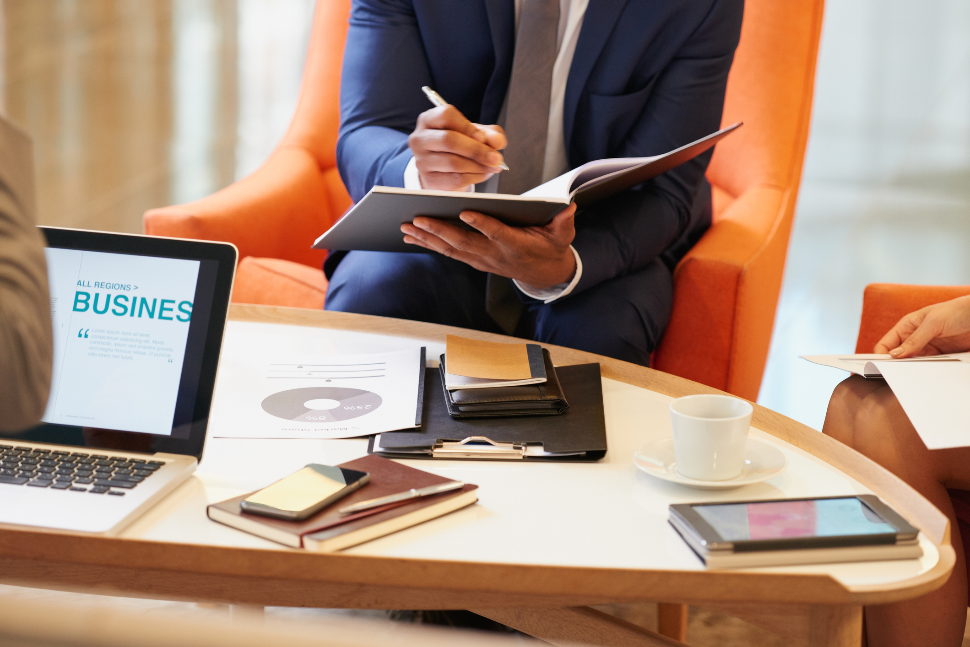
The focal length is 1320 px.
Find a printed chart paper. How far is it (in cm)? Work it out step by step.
Location: (310, 390)
Edge pixels: (216, 384), (418, 394)
Size in the image = √((418 − 216)² + (394 − 384)²) = 202 px
Actual size ≈ 19.5 cm
Distance = focal length × actual size ÷ size in the image = 1320 × 19.5 ÷ 202 = 127.4 cm
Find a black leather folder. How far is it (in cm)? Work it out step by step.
Location: (507, 430)
Edge pixels: (368, 445), (602, 416)
Size in the image = √((602 − 368)² + (445 − 416)²) = 236 px
Actual size ≈ 21.0 cm
Distance = focal length × actual size ÷ size in the image = 1320 × 21.0 ÷ 236 = 117.5 cm
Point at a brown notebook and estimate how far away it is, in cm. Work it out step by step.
Location: (358, 523)
Edge pixels: (208, 517), (476, 488)
Size in the image = √((476 − 208)² + (517 − 488)²) = 270 px
Actual size ≈ 20.6 cm
Distance = focal length × actual size ÷ size in the image = 1320 × 20.6 ÷ 270 = 100.7 cm
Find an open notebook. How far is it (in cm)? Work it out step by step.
Location: (502, 207)
Edge pixels: (313, 245), (738, 125)
Size in the image = √((738 − 313)² + (245 − 125)²) = 442 px
Actual size ≈ 46.3 cm
Distance = focal length × actual size ÷ size in the image = 1320 × 46.3 ÷ 442 = 138.3 cm
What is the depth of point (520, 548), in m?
1.00
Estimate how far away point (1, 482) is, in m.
1.05
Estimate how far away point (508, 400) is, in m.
1.20
